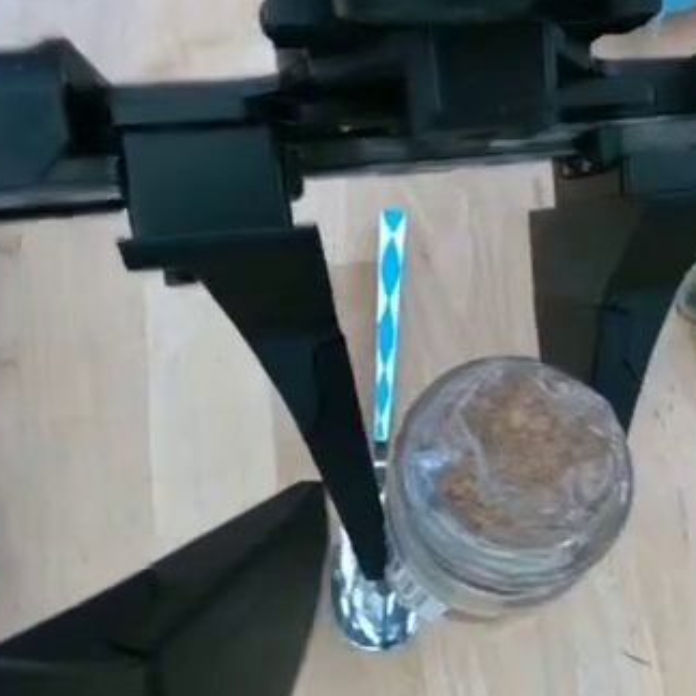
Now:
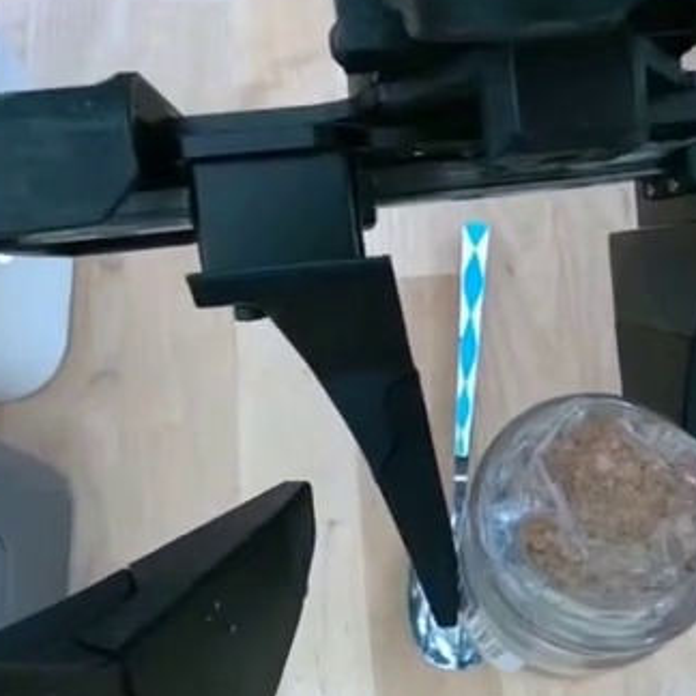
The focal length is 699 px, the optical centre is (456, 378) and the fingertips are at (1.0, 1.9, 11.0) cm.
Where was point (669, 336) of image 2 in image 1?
[579, 305]
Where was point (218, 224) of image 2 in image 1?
[147, 191]
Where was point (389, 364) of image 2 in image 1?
[317, 327]
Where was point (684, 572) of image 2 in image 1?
[588, 512]
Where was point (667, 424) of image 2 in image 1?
[576, 382]
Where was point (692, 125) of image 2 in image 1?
[599, 109]
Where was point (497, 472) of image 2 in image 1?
[420, 428]
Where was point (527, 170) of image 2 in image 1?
[449, 147]
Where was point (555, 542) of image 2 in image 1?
[473, 489]
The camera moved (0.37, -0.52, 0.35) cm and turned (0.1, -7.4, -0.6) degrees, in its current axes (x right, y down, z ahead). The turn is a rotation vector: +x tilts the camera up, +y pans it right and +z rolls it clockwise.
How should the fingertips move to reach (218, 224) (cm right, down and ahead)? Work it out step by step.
Match in image 1: (147, 191)
Lens distortion: small
With the camera's turn undone = (147, 191) rotated by (-0.1, 7.4, 0.6) degrees = (252, 198)
Shift in x = 252 − 218 = 34 px
Pixels from centre = 252 − 456 = -204 px
Depth = (focal length × move right − pixels from centre × move ahead) / shift = (699 × 0.37 − (-204) × 0.35) / 34 = (258.63 − (-71.4)) / 34 = 330.03 / 34 = 9.7 cm
Right of the camera = (x − centre x) × depth / focal length = (218 − 456) × 9.7 / 699 = -3.3 cm
Down from the camera = (y − centre y) × depth / focal length = (224 − 378) × 9.7 / 699 = -2.1 cm
From the fingertips = (right, down, depth) − fingertips = (-3.3, -2.1, 9.7) − (1.0, 1.9, 11.0) = (-4.3, -4.0, -1.3) cm
Between the fingers? no
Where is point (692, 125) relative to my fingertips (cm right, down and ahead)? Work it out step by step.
Match in image 1: (599, 109)
Lens distortion: small
With the camera's turn undone = (599, 109) rotated by (-0.1, 7.4, 0.6) degrees = (699, 103)
Shift in y = 103 − 125 = -22 px
Pixels from centre = 103 − 378 = -275 px
Depth = (focal length × move down − pixels from centre × move ahead) / shift = (699 × (-0.52) − (-275) × 0.35) / (-22) = (-363.48 − (-96.25)) / (-22) = -267.23 / (-22) = 12.1 cm
Right of the camera = (x − centre x) × depth / focal length = (692 − 456) × 12.1 / 699 = 4.1 cm
Down from the camera = (y − centre y) × depth / focal length = (125 − 378) × 12.1 / 699 = -4.4 cm
From the fingertips = (right, down, depth) − fingertips = (4.1, -4.4, 12.1) − (1.0, 1.9, 11.0) = (3.1, -6.3, 1.1) cm
Between the fingers? no
